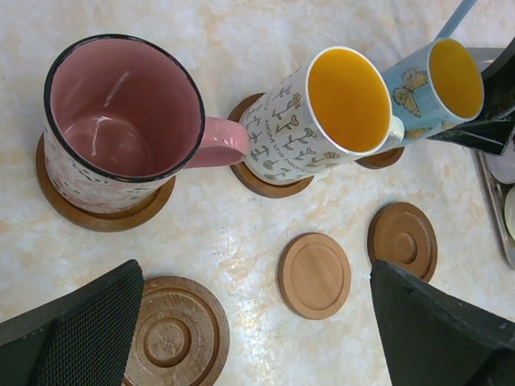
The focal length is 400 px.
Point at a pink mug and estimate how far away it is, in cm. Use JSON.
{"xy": [129, 130], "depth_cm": 32.7}
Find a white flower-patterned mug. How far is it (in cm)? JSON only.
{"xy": [331, 113], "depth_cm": 35.5}
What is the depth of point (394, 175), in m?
0.498
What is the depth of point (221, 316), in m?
0.353
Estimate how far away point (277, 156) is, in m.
0.338
